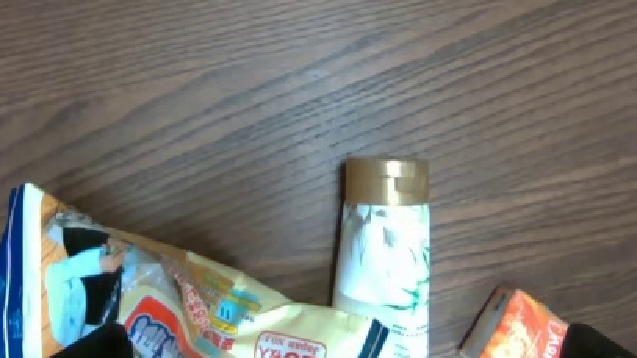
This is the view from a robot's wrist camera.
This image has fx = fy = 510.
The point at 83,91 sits 31.0 cm from the camera.
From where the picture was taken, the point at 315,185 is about 32.0 cm away.
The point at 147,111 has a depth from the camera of 31.3 cm.
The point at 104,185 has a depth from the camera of 31.0 cm.
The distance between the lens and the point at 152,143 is 31.3 cm.
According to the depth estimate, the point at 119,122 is 31.1 cm from the camera.
